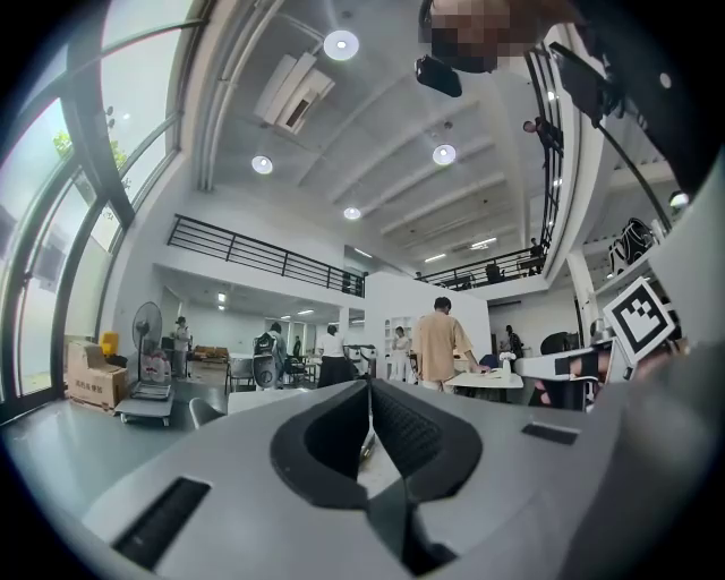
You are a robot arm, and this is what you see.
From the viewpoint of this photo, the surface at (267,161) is 303.4 cm away.
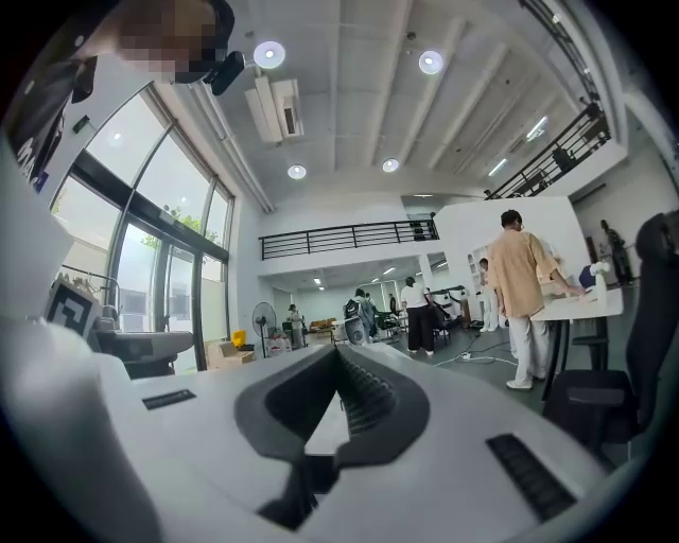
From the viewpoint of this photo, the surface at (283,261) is 459.7 cm away.
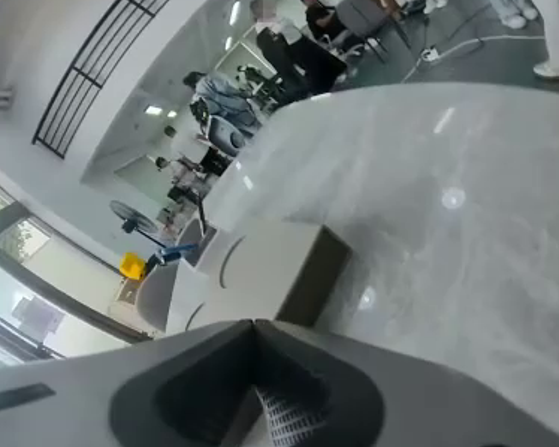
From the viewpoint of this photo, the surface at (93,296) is 225.2 cm away.
